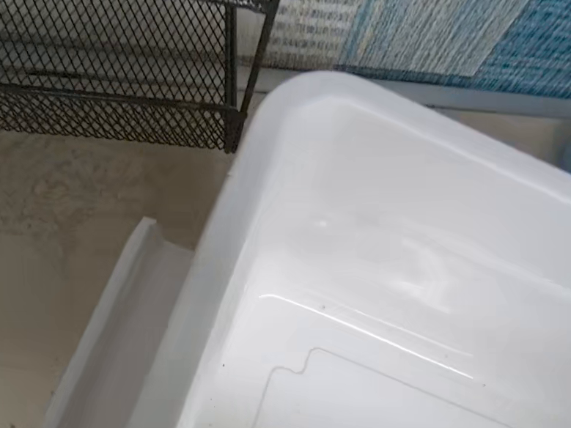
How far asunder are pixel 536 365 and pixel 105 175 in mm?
299

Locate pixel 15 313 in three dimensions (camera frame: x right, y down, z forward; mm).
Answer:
(-162, 56, 290)

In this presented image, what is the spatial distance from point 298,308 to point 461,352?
0.366 ft

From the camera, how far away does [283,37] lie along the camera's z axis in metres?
0.402

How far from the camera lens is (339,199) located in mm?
231

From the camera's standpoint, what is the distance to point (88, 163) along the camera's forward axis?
337 millimetres

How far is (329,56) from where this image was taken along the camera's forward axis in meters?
0.424

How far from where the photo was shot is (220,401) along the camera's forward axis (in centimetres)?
29.1

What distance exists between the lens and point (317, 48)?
0.415 m

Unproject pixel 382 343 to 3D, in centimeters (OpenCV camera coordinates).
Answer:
(6.3, 8.1, 32.4)

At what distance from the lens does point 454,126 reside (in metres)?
0.192

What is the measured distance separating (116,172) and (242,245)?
213mm

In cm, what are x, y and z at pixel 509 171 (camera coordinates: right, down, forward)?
(8.4, -1.4, 18.9)

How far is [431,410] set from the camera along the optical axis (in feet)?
1.041

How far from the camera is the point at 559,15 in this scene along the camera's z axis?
1.343 feet

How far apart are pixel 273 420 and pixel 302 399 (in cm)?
2.2
